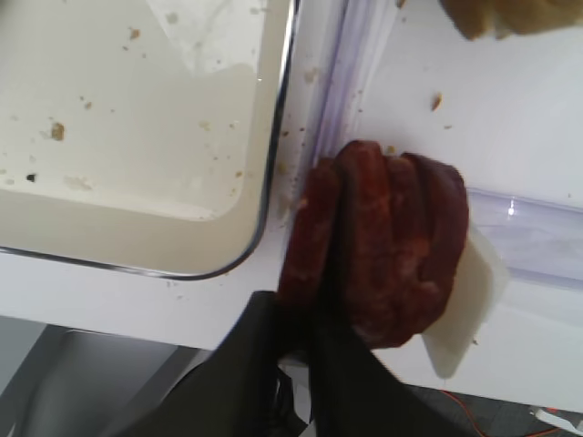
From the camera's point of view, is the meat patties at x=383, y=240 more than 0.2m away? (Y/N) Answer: N
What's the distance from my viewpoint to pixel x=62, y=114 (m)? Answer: 0.16m
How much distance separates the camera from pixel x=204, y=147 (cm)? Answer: 16cm
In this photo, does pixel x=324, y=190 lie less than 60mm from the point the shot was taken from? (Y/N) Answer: N
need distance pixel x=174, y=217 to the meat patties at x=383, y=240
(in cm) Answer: 10cm
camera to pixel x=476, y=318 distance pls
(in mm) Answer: 115mm
